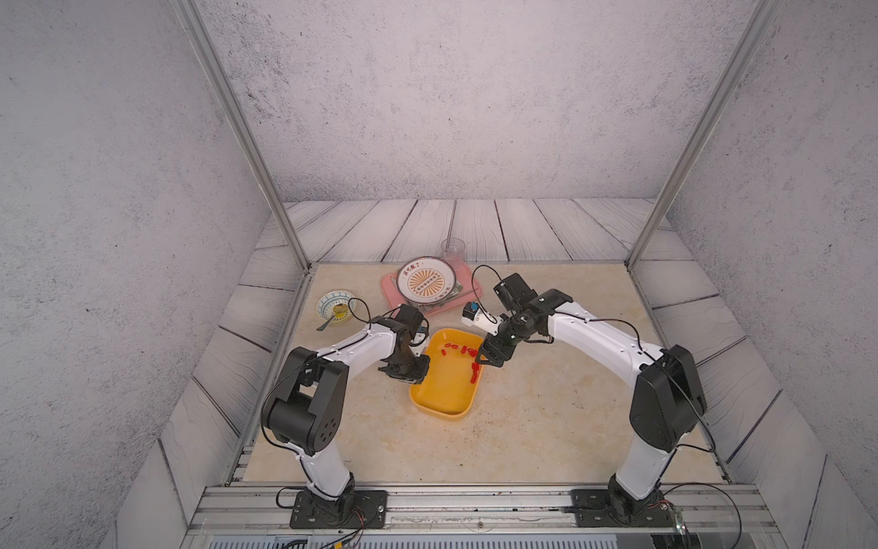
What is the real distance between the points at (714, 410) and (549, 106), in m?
0.89
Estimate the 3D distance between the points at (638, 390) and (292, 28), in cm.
96.3
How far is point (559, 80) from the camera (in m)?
0.83
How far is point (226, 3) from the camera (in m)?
0.72
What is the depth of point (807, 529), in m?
0.66
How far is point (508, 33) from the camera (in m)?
0.76
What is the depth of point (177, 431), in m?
0.69
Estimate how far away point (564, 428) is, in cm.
86.3
